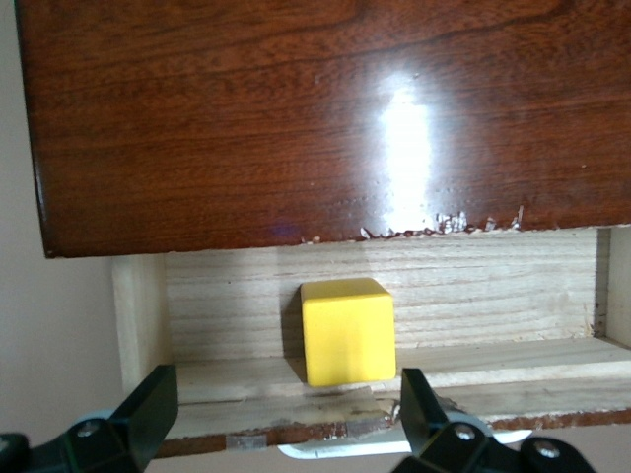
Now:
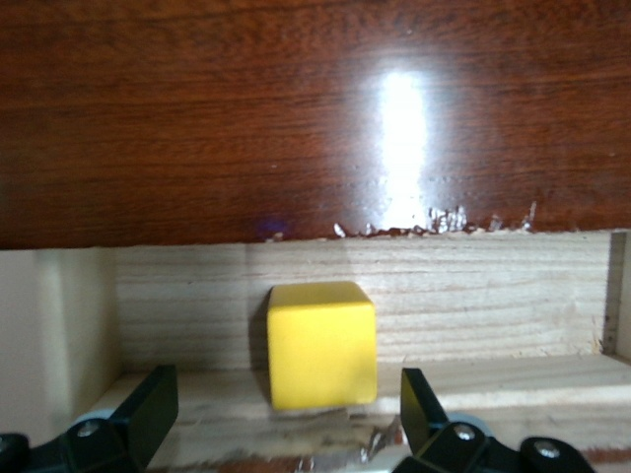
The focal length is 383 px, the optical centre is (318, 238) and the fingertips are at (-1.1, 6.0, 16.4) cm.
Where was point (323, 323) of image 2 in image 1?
[349, 313]
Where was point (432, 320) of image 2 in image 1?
[441, 310]
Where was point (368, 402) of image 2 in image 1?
[388, 380]
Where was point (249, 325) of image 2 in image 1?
[282, 318]
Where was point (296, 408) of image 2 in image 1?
[327, 386]
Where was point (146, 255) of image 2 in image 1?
[192, 260]
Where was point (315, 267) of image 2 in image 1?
[337, 266]
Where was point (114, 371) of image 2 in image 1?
[168, 359]
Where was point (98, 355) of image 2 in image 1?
[156, 345]
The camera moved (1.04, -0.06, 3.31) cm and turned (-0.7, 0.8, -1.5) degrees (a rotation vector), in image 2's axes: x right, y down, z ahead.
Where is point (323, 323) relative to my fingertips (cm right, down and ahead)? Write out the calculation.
Same point in image 1: (349, 313)
Lens distortion: small
With the camera's turn undone = (349, 313) rotated by (0.7, -0.8, 1.5) degrees = (342, 309)
Shift in x = 342 - 323 = 19 px
Pixels from centre = 342 - 318 = 24 px
Depth = (focal length * move right - pixels from centre * move ahead) / shift = (383 * 1.04 - 24 * 3.31) / 19 = (398.32 - 79.44) / 19 = 318.88 / 19 = 16.8 cm
Right of the camera = (x - centre x) * depth / focal length = (323 - 318) * 16.8 / 383 = 0.2 cm
Down from the camera = (y - centre y) * depth / focal length = (323 - 238) * 16.8 / 383 = 3.7 cm
Offset = (right, down, depth) - fingertips = (0.2, 3.7, 16.8) - (-1.1, 6.0, 16.4) = (1.3, -2.3, 0.4) cm
Would the fingertips close on that exact spot? no
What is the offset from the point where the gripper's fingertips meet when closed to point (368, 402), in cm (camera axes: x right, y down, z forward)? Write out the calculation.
Same point in image 1: (388, 380)
Lens distortion: small
With the camera's turn undone = (388, 380) rotated by (0.7, -0.8, 1.5) degrees = (379, 376)
Shift in y = 376 - 402 = -26 px
Pixels from centre = 376 - 238 = 138 px
Depth = (focal length * move down - pixels from centre * move ahead) / shift = (383 * (-0.06) - 138 * 3.31) / (-26) = (-22.98 - 456.78) / (-26) = -479.76 / (-26) = 18.5 cm
Right of the camera = (x - centre x) * depth / focal length = (368 - 318) * 18.5 / 383 = 2.4 cm
Down from the camera = (y - centre y) * depth / focal length = (402 - 238) * 18.5 / 383 = 7.9 cm
Offset = (right, down, depth) - fingertips = (2.4, 7.9, 18.5) - (-1.1, 6.0, 16.4) = (3.5, 1.9, 2.1) cm
Would the fingertips close on that exact spot? no
